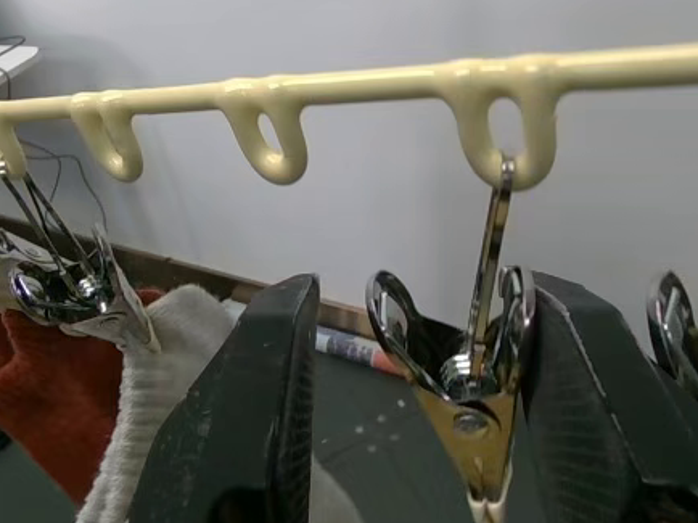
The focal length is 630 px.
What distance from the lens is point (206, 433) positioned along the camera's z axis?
0.217 ft

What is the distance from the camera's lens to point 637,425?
65 millimetres

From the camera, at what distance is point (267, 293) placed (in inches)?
3.69

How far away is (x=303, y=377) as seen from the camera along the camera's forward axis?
79 millimetres

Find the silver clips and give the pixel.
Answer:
(483, 370)

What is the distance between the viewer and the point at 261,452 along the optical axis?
64 millimetres

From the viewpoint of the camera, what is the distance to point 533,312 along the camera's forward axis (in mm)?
92

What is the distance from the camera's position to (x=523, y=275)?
9.7 centimetres

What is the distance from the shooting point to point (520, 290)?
0.095 metres
